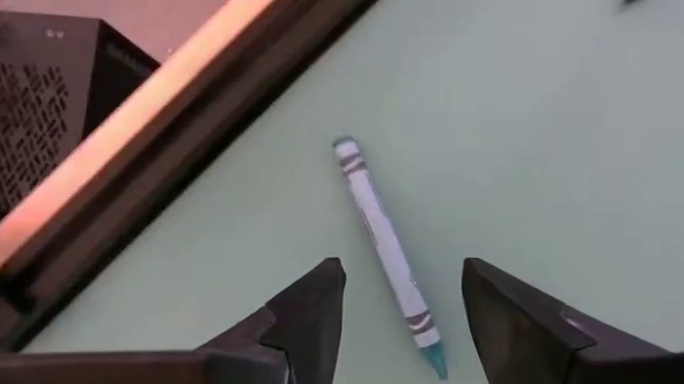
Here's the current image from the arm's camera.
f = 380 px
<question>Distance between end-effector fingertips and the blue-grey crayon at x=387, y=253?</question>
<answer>Approximately 2.8 centimeters.</answer>
